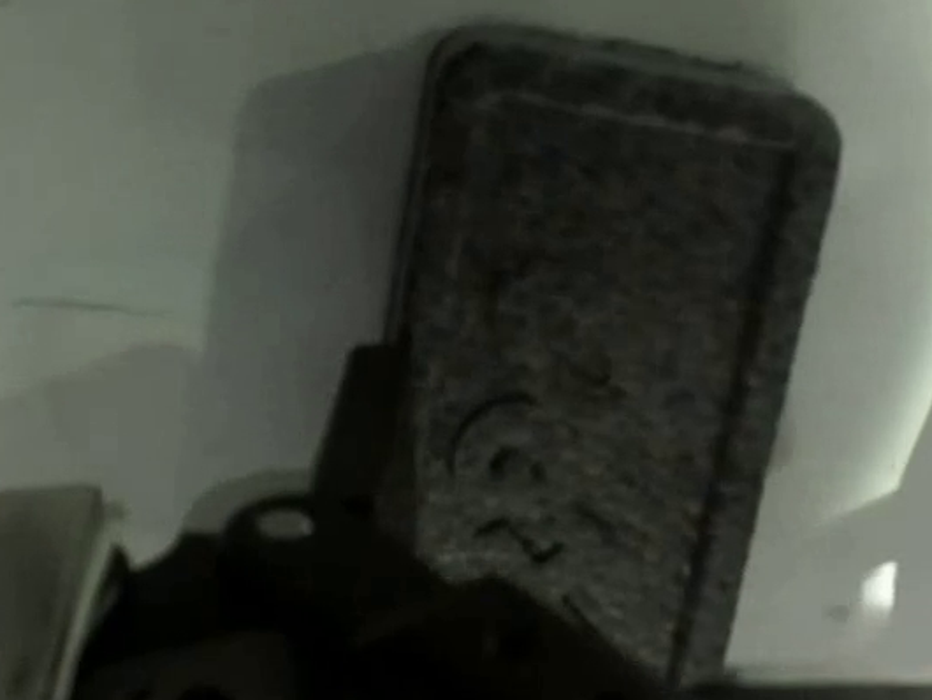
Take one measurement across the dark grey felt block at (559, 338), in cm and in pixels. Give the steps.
Real span ≈ 5.4 cm
Edge pixels: (396, 300), (783, 391)
Apparent span = √((783 - 396)² + (391 - 300)²) = 398 px
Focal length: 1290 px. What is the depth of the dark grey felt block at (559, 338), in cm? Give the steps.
Depth = focal length × real span / apparent span = 1290 × 5.4 / 398 = 17.5 cm
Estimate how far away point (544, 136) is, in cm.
17.0
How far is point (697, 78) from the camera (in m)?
0.173
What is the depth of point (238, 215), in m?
0.180
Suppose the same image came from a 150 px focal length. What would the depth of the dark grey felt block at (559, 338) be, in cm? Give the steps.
Depth = focal length × real span / apparent span = 150 × 5.4 / 398 = 2.0 cm
